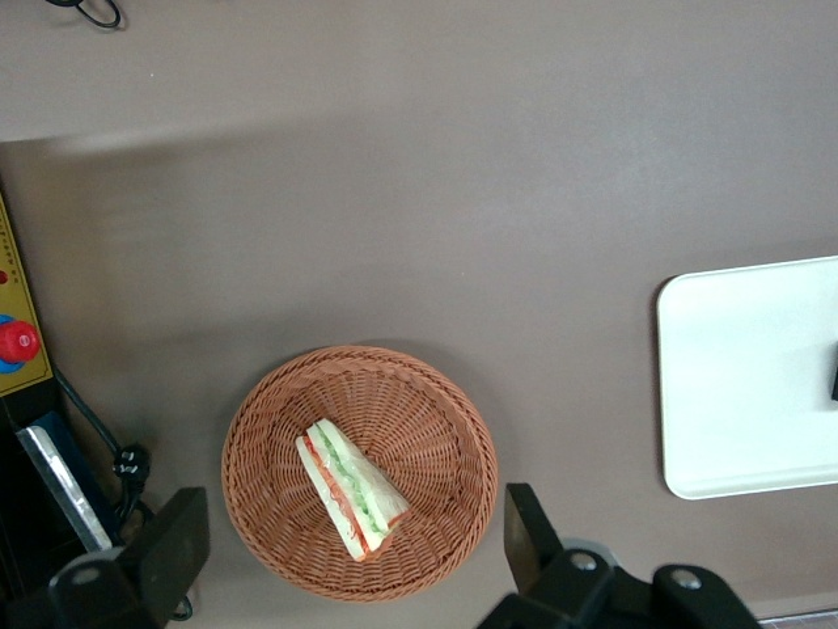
(1) Can I get the width of the orange-brown woven basket at (417,426)?
Solution: ~28.8cm.
(2) teleop here, will the sandwich at (364,505) fit between the pads at 9cm open?
Solution: Yes.
(3) Estimate how far the sandwich at (364,505) lies from the orange-brown woven basket at (417,426) in the physical scene.
Solution: ~10.9cm.
